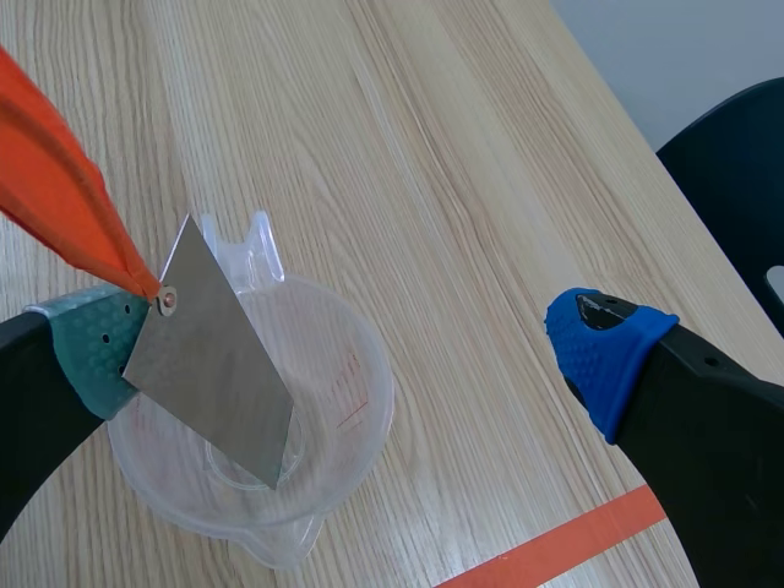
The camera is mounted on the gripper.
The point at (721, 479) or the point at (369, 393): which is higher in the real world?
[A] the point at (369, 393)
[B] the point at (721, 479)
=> B
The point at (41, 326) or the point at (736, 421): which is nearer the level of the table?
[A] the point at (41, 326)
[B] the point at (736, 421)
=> A
